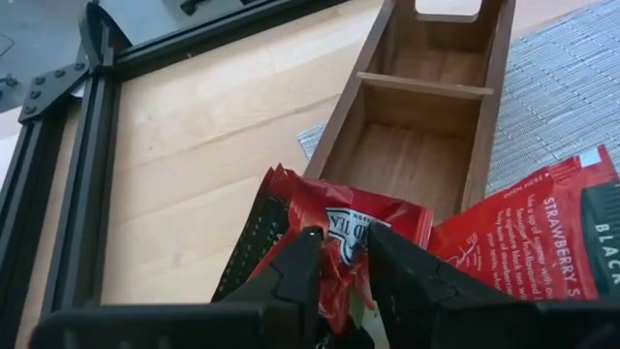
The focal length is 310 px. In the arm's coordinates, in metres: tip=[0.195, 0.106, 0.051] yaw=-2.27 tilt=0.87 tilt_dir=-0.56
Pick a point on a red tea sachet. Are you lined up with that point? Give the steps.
Red tea sachet: pixel (336, 207)
Where the gripper would land, going straight down: (341, 232)
Gap right in the picture: about 0.000 m
Gap up in the picture: about 0.005 m
Picture right, in the arm's axes = (cos(yaw), sin(yaw)) = (cos(-2.27), sin(-2.27)) = (-0.644, -0.765)
Picture up, in the arm's axes = (-sin(yaw), cos(yaw)) = (0.765, -0.644)
Move = gap right * picture right + gap up * picture up = 0.000 * (-0.644, -0.765) + 0.005 * (0.765, -0.644) = (0.004, -0.003) m
New position = tip + move = (0.195, 0.106) + (0.004, -0.003) = (0.199, 0.103) m
Distance to move = sqrt(0.004^2 + (-0.003)^2) = 0.005 m
Lined up (within 0.02 m)? 0.005 < 0.02, so yes
